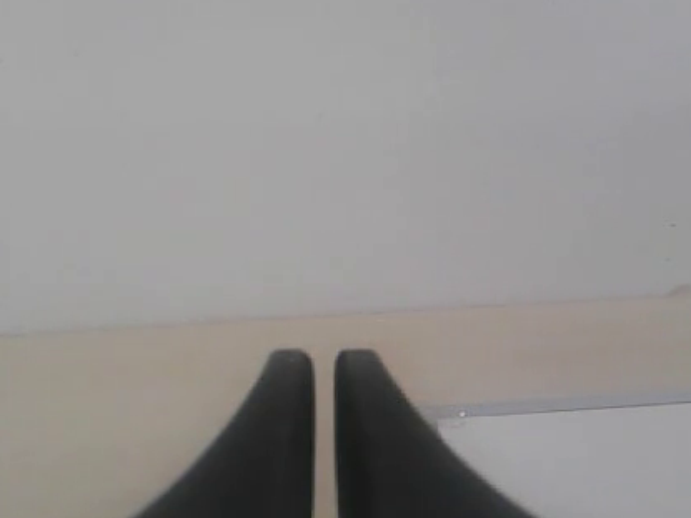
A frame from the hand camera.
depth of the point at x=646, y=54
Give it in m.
0.646 m
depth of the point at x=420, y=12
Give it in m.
0.612 m
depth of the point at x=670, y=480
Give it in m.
0.477 m
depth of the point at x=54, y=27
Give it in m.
0.593 m
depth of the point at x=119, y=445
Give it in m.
0.526 m
